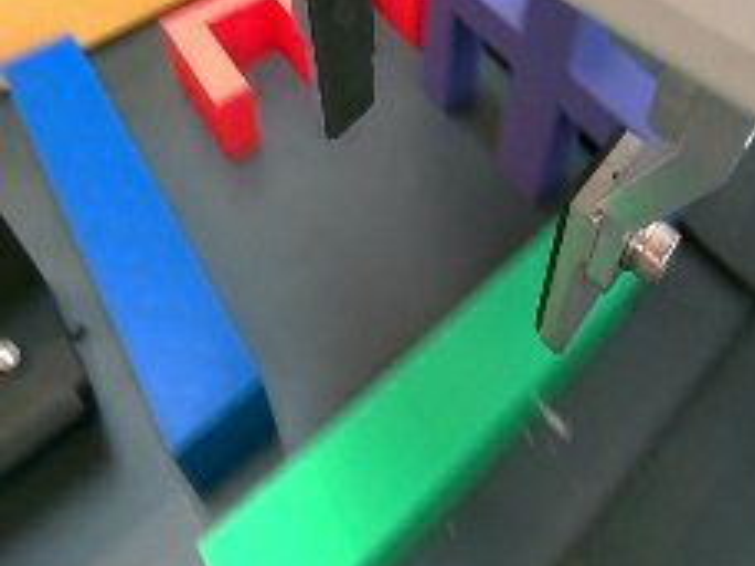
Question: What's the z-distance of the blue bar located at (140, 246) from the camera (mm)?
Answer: 218 millimetres

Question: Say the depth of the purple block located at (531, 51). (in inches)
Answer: 9.7 inches

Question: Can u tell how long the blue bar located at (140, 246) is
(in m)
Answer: 0.198 metres

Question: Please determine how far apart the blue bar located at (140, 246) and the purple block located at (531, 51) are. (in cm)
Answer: 18.9 centimetres

